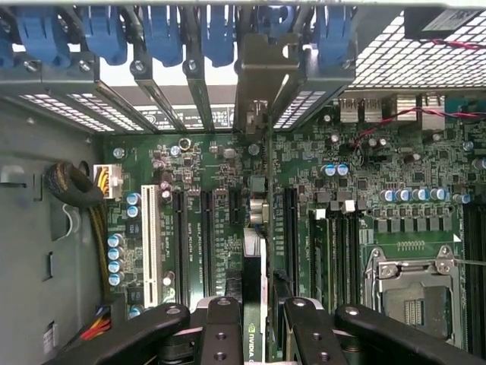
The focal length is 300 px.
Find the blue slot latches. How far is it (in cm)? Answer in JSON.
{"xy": [164, 35], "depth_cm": 10.1}
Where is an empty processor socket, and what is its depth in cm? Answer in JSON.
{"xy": [413, 292], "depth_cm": 23.1}
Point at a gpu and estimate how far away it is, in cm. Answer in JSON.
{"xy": [254, 305], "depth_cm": 13.0}
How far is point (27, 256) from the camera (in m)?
0.147
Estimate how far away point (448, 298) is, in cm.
23.3
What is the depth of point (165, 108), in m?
0.162
